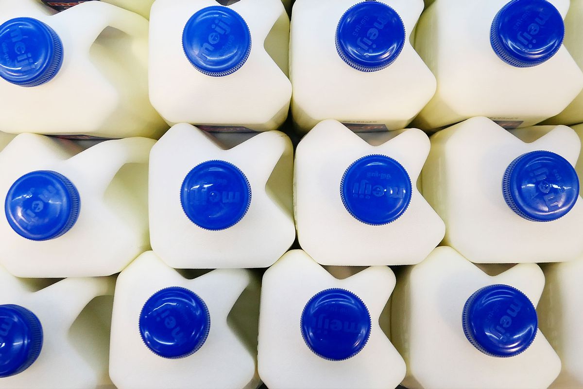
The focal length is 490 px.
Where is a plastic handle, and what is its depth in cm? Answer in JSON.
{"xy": [110, 160], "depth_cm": 32.3}
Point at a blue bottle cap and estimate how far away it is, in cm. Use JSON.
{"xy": [540, 186], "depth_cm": 29.0}
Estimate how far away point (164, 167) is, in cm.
31.7
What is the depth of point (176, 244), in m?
0.32
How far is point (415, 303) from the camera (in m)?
0.33
